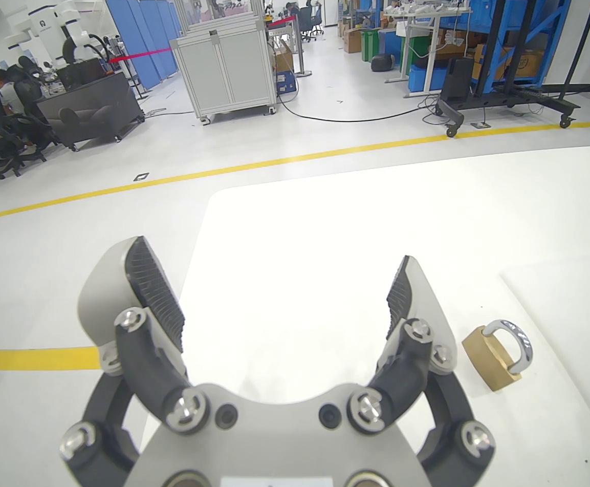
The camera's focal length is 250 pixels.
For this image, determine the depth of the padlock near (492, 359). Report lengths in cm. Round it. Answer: Approximately 19 centimetres
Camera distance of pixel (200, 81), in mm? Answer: Approximately 2626 millimetres
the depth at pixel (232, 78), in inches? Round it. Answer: Approximately 103 inches
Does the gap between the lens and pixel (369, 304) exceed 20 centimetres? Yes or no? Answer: Yes
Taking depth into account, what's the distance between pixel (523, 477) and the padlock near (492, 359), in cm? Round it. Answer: Approximately 9 centimetres
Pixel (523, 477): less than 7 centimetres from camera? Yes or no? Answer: No
